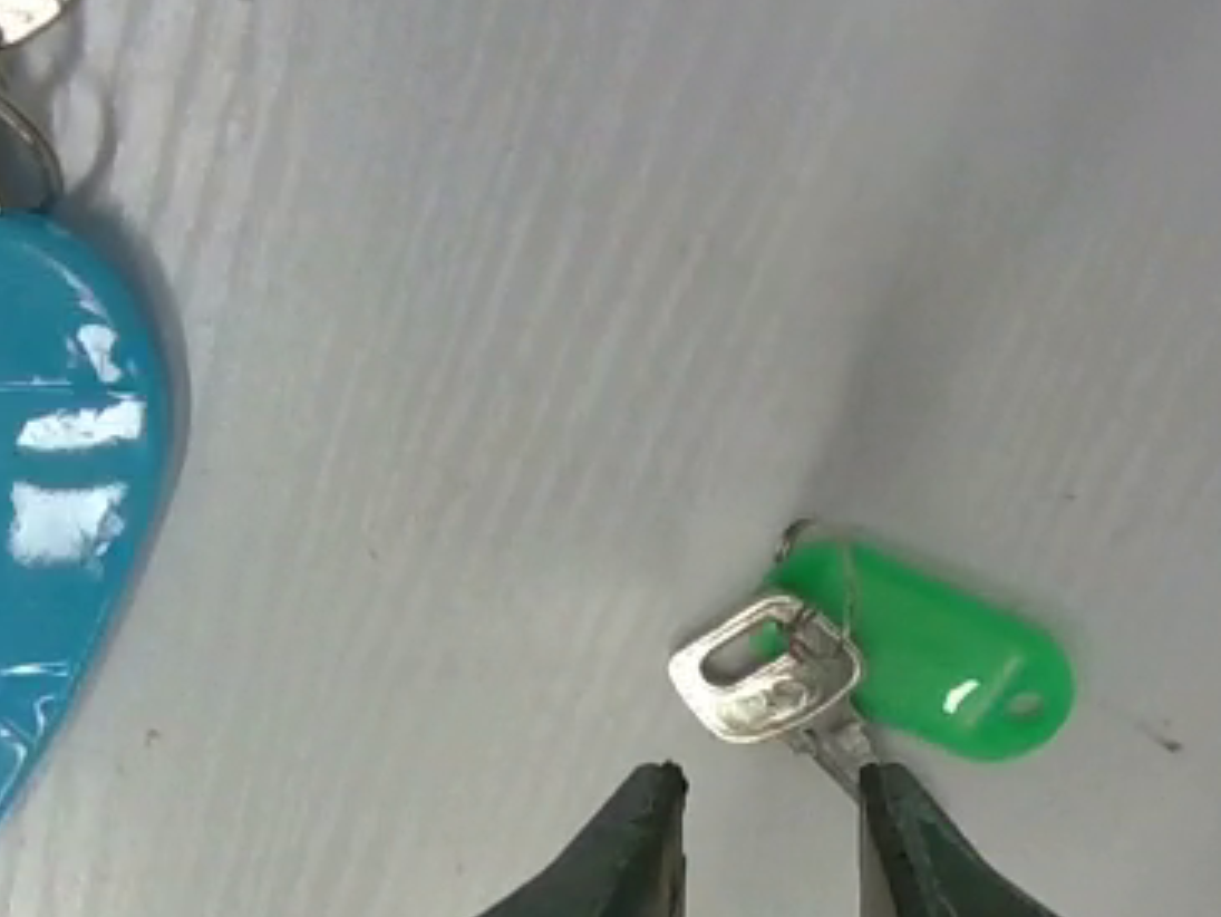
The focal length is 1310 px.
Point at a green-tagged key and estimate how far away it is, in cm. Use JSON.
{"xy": [971, 677], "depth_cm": 17.9}
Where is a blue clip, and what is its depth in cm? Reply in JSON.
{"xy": [28, 486], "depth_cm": 15.2}
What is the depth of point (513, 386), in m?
0.159
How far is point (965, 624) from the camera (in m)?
0.177
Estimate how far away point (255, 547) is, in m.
0.166
